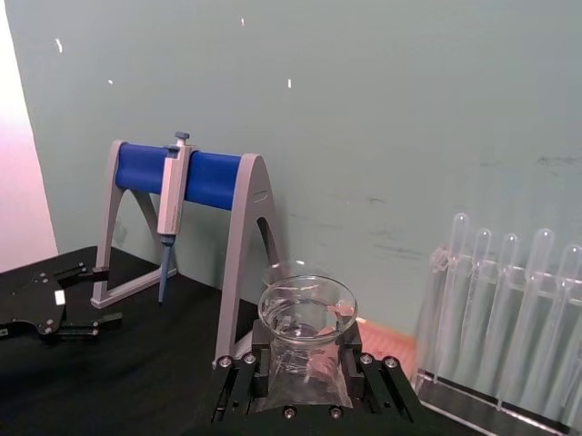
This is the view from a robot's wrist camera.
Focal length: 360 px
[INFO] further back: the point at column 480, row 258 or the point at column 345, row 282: the point at column 345, row 282
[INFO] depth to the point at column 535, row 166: 13.6 in
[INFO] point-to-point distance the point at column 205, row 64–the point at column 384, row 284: 16.7 in
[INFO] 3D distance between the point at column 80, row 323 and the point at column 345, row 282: 13.0 in
